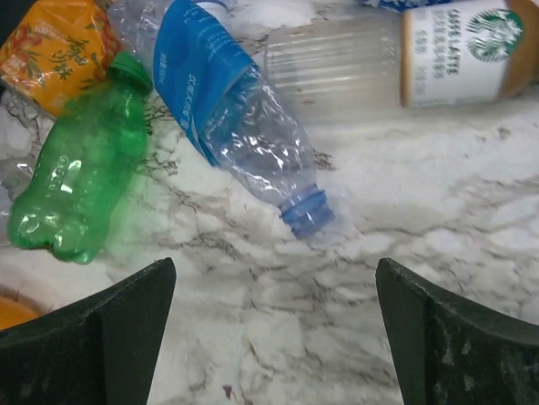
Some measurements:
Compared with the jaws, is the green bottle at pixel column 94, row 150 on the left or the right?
left
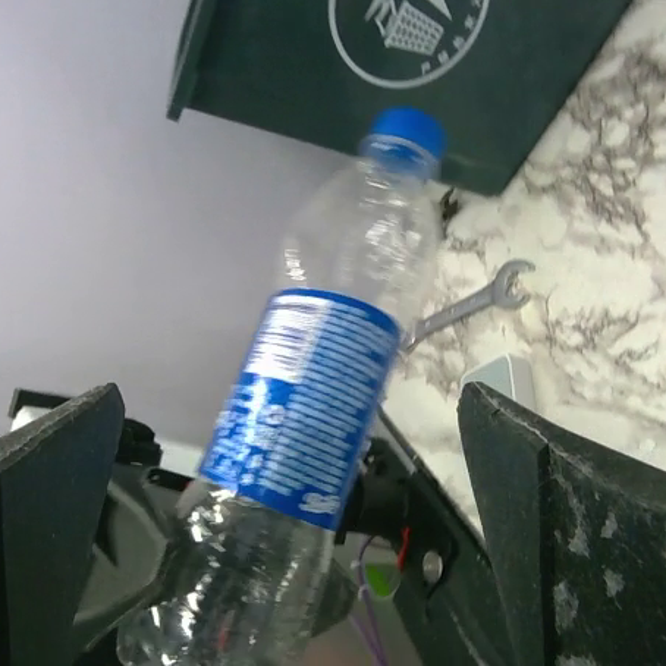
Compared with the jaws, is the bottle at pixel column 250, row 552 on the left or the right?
left
